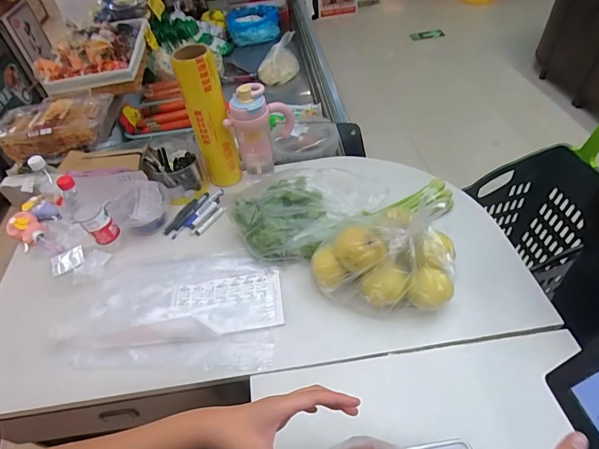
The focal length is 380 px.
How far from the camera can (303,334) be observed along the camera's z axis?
75.8cm

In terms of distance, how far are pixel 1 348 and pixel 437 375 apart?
84.3 centimetres

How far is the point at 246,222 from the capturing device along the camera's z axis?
2.835 ft

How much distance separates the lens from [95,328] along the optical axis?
0.754m

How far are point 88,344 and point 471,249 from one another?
0.785 metres

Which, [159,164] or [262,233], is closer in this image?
[262,233]

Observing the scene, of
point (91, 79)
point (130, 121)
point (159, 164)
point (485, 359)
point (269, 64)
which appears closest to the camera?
point (485, 359)

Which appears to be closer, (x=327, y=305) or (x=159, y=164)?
(x=327, y=305)

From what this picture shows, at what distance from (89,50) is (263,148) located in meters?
0.877

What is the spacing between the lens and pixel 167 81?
1737 millimetres

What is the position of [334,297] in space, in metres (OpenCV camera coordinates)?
(0.072, 0.152, 0.803)

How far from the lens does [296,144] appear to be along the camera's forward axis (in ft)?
4.119

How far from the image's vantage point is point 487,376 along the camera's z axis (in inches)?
24.58

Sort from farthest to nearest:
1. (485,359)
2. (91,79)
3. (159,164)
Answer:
(91,79), (159,164), (485,359)

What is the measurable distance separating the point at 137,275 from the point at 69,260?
205 mm

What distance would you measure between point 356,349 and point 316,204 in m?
0.351

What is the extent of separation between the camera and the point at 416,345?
712mm

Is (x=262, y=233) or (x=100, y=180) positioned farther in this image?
(x=100, y=180)

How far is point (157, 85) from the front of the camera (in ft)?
5.785

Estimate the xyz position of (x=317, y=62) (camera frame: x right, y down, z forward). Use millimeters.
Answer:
(90, -844, 1997)

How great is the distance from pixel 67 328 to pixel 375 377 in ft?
2.051

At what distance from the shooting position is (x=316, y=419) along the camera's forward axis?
0.661 m

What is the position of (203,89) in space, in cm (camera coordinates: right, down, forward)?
(-22.1, -30.9, 86.8)
